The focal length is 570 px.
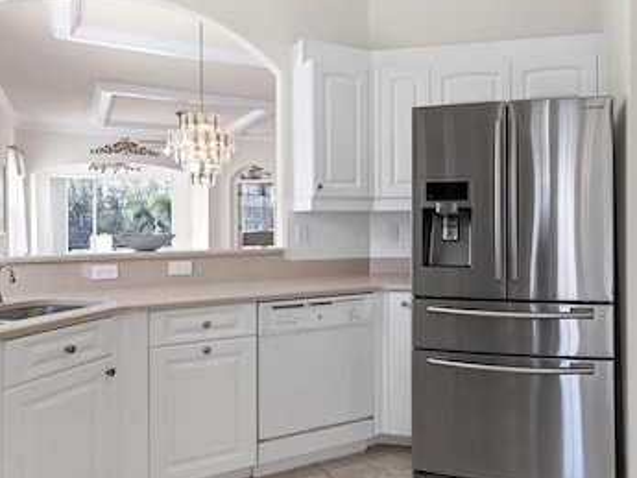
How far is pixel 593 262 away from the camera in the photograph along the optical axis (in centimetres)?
227

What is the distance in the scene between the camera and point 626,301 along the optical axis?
88.8 inches

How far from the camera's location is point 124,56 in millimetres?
5553

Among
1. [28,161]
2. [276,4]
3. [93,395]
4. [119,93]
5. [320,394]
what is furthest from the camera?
[28,161]

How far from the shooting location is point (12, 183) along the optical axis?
26.1 feet

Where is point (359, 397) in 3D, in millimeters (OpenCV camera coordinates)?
(219, 804, 2930)

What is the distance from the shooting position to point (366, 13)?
3593mm

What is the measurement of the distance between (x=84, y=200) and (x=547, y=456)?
866cm

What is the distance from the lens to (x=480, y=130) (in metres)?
2.47

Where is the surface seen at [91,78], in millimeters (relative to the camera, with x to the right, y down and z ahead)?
(-2294, -1670, 6370)

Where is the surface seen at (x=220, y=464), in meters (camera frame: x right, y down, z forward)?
(-0.41, 0.99, 2.65)

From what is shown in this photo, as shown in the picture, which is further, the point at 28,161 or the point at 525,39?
the point at 28,161

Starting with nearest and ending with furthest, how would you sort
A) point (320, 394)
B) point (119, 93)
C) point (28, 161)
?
point (320, 394)
point (119, 93)
point (28, 161)

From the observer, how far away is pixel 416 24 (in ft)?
11.5

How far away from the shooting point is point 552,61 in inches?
113

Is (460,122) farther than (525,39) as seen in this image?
No

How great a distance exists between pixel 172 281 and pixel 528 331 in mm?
1841

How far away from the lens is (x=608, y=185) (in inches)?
87.8

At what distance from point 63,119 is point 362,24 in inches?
246

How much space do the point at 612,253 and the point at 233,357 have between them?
171 centimetres

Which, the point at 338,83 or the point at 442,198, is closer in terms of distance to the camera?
the point at 442,198

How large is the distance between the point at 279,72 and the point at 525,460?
2401mm

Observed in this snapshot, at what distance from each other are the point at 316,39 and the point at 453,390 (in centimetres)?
218
